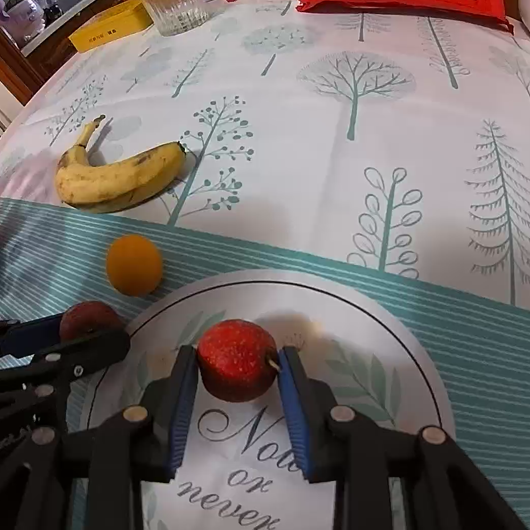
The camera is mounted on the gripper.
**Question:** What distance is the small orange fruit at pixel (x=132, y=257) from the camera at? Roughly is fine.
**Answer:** 0.16 m

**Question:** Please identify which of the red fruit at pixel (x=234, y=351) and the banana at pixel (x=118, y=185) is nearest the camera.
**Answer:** the red fruit

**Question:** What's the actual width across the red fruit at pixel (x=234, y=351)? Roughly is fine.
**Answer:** 0.03 m

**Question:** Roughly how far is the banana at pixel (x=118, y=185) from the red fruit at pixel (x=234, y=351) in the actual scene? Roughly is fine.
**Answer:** 0.14 m

